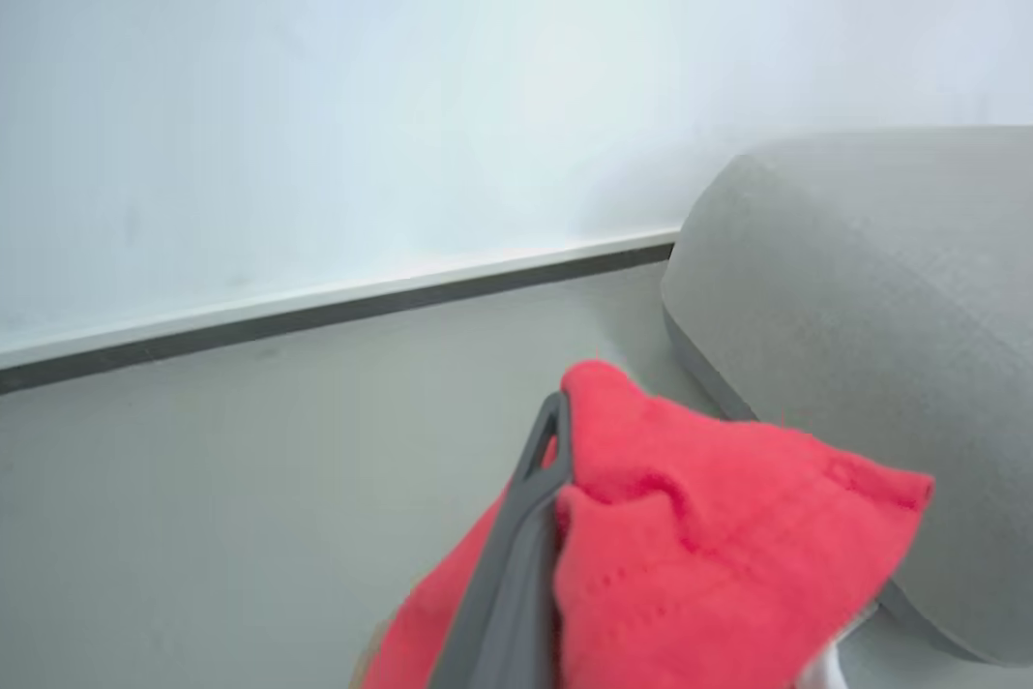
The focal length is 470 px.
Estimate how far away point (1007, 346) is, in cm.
34.8
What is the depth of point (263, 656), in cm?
42.2
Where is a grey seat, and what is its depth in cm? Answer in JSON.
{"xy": [924, 279], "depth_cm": 39.1}
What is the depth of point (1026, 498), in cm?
33.4
